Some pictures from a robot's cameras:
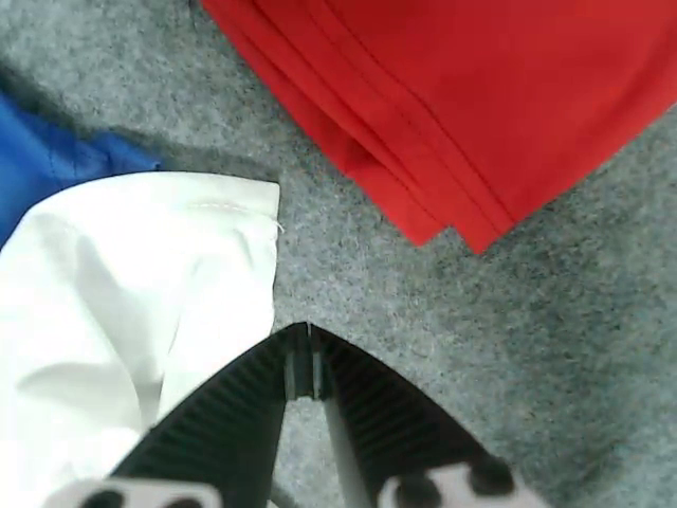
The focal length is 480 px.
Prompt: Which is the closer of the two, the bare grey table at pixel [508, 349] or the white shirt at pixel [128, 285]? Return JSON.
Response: {"estimate": "white shirt"}

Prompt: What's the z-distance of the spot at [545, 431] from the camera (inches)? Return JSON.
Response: {"estimate_in": 8.6}

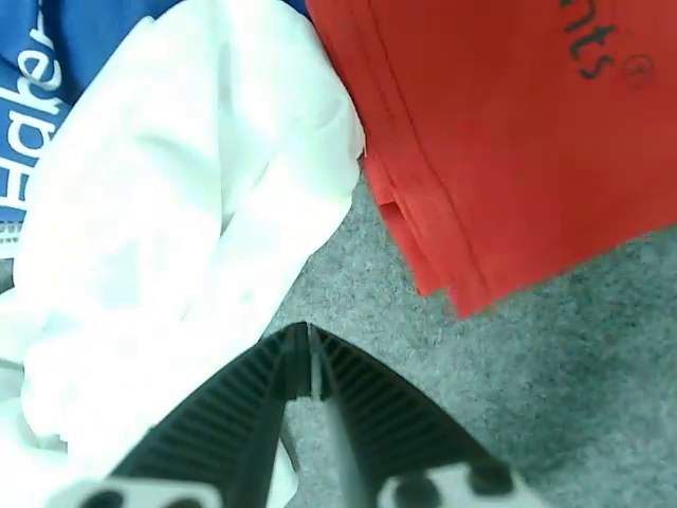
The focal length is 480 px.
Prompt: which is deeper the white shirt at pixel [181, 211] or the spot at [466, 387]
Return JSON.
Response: {"estimate": "spot at [466, 387]"}

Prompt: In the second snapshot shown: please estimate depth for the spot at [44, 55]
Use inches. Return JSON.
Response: {"estimate_in": 5.9}

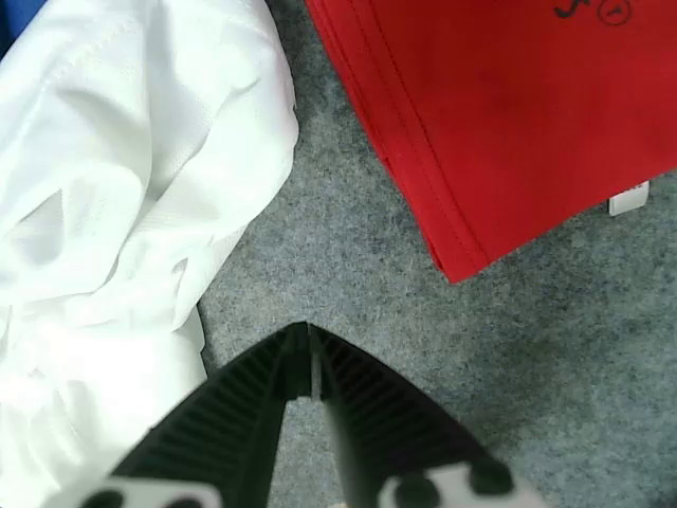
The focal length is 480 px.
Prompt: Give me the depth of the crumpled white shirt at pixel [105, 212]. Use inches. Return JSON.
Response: {"estimate_in": 6.1}

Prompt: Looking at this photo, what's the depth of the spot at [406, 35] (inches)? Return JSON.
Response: {"estimate_in": 7.0}

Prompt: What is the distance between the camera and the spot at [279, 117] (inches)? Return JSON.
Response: {"estimate_in": 6.5}

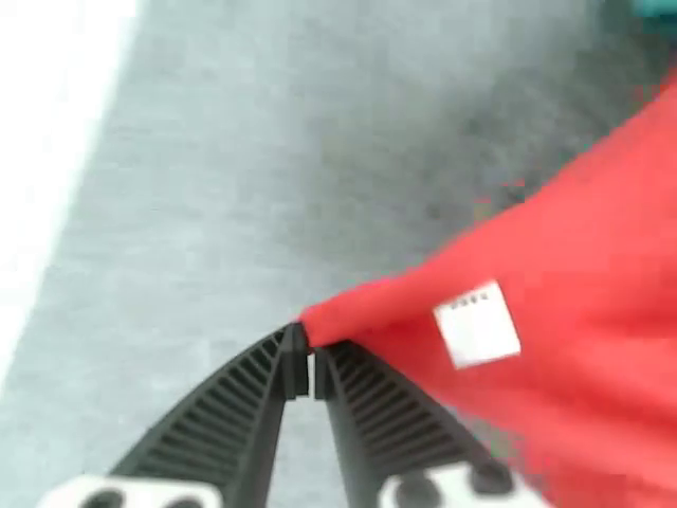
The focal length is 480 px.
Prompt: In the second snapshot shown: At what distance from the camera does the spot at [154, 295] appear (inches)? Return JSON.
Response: {"estimate_in": 6.1}

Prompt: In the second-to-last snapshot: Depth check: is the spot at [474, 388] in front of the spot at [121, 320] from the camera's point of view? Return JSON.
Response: {"estimate": false}

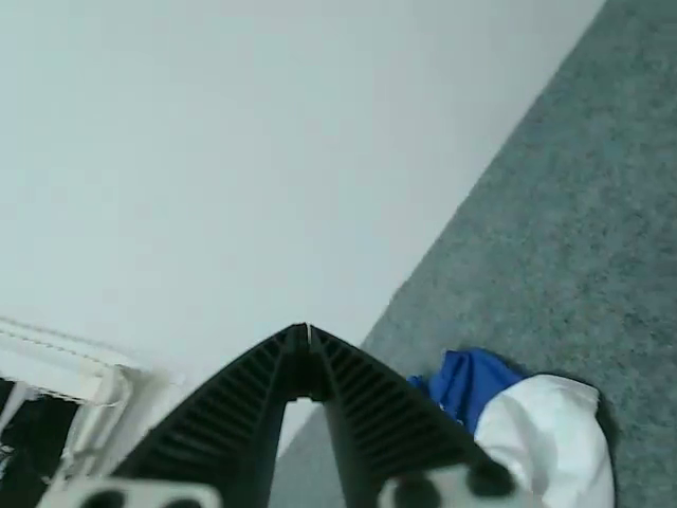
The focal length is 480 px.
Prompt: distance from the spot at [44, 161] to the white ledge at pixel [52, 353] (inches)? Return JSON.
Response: {"estimate_in": 8.8}

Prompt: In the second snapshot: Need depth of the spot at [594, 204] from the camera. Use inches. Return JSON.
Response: {"estimate_in": 7.6}

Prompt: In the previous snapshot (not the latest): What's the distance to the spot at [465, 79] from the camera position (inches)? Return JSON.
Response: {"estimate_in": 10.7}

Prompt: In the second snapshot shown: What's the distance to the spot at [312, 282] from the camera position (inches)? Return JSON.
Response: {"estimate_in": 8.3}

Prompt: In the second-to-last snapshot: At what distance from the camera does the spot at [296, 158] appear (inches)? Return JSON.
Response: {"estimate_in": 12.0}

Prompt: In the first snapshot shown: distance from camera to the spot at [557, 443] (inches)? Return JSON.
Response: {"estimate_in": 8.8}

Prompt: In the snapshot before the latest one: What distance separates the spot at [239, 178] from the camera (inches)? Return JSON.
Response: {"estimate_in": 12.5}

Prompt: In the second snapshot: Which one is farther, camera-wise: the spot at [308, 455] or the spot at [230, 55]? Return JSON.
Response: {"estimate": "spot at [308, 455]"}

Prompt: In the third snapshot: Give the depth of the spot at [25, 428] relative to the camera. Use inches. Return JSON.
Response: {"estimate_in": 7.6}

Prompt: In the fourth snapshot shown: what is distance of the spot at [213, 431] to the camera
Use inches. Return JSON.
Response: {"estimate_in": 3.6}

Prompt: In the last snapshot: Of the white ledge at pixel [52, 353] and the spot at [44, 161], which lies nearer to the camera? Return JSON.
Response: {"estimate": "spot at [44, 161]"}

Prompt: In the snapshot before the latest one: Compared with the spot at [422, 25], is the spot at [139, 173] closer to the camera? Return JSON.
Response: {"estimate": false}

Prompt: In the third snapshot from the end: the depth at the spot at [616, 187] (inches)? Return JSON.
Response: {"estimate_in": 7.8}

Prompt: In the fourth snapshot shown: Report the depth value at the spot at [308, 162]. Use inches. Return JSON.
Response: {"estimate_in": 11.9}

